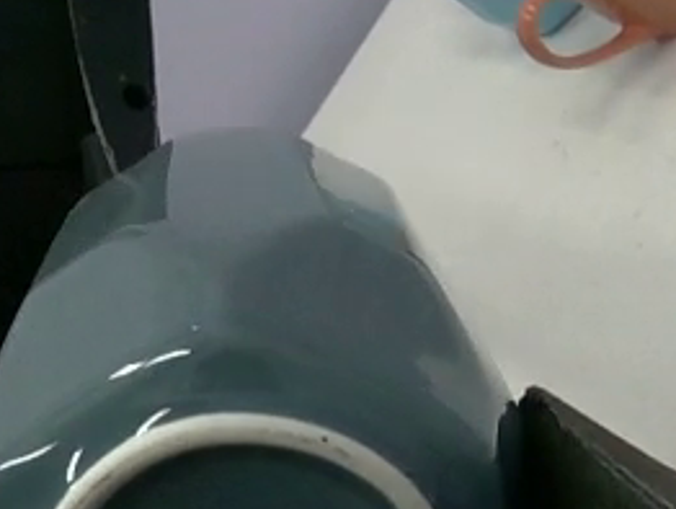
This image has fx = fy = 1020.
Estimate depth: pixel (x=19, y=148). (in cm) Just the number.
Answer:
23.7
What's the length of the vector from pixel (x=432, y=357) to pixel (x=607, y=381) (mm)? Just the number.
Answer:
358
